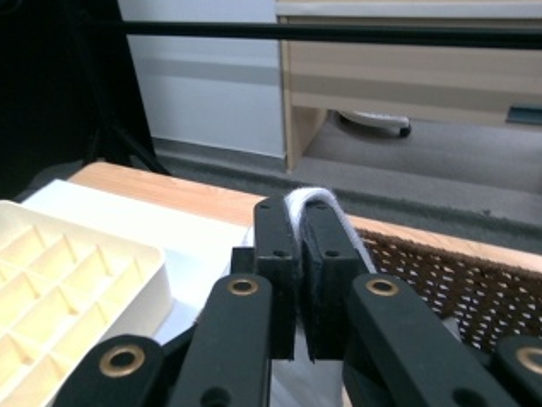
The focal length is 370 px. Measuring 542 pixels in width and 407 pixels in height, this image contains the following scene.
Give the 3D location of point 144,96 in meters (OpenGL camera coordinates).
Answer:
(-0.599, 0.506, -1.735)

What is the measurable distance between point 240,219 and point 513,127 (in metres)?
1.15

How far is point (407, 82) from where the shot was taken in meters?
1.32

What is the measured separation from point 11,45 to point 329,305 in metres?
1.56

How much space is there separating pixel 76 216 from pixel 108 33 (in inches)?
40.39

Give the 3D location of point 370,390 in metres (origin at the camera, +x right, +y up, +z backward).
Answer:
(0.018, -0.034, -0.067)

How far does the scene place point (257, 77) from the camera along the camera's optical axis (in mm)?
1480

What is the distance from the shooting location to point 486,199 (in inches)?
57.81

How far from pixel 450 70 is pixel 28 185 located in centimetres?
158.9

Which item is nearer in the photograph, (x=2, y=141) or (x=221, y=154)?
(x=2, y=141)

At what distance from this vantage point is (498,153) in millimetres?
1701

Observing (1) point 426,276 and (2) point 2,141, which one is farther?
(2) point 2,141

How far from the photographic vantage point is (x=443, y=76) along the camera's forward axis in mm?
1262

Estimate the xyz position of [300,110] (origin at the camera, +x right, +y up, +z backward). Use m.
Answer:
(0.128, 0.413, -1.650)

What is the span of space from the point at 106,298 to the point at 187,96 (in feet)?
4.61

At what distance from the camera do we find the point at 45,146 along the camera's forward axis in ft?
4.67

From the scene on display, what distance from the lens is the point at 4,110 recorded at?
1.26m

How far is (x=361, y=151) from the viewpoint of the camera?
1.80 m

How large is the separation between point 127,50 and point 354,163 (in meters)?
1.06

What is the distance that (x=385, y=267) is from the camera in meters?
0.34

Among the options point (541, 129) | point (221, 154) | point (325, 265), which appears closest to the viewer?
point (325, 265)

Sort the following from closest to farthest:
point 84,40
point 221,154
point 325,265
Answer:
point 325,265 → point 84,40 → point 221,154

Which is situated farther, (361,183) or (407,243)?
(361,183)
